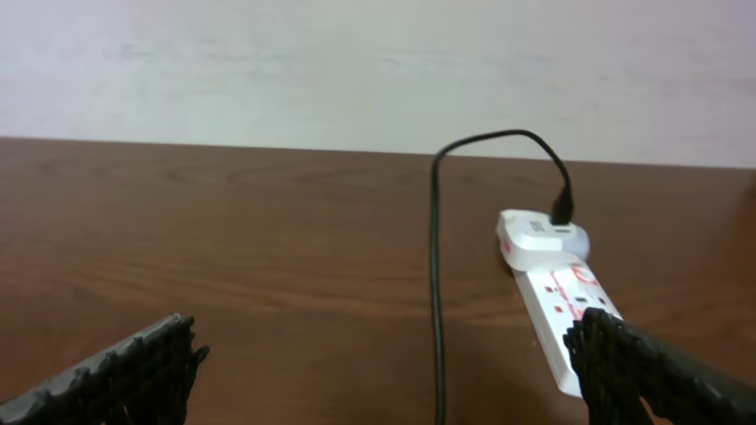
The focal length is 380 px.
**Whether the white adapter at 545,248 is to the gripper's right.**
Yes.

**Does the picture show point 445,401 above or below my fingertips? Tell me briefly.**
Point 445,401 appears below the fingertips in the picture.

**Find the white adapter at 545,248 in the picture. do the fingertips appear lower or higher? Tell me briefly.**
The fingertips are lower in the picture.

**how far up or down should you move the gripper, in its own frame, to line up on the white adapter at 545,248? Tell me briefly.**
Shift 3.6 in down.

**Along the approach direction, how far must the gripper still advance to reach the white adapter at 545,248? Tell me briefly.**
8.3 in more.

